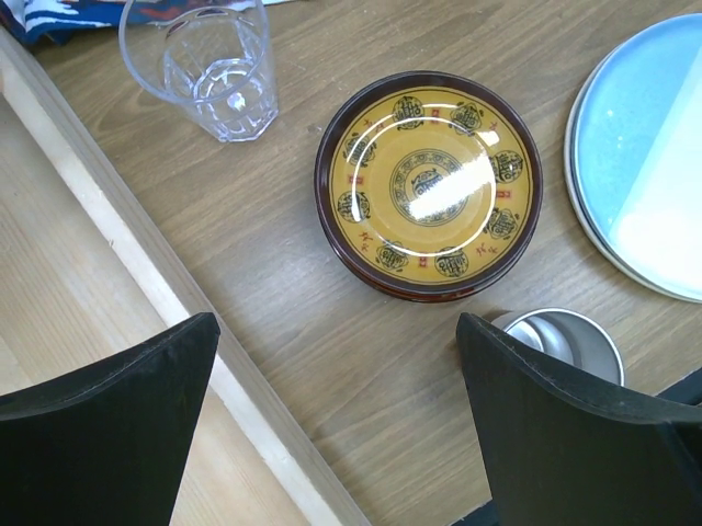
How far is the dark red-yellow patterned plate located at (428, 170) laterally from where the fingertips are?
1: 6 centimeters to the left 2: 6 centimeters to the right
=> 2
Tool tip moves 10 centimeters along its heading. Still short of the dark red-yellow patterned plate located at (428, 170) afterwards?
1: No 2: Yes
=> 2
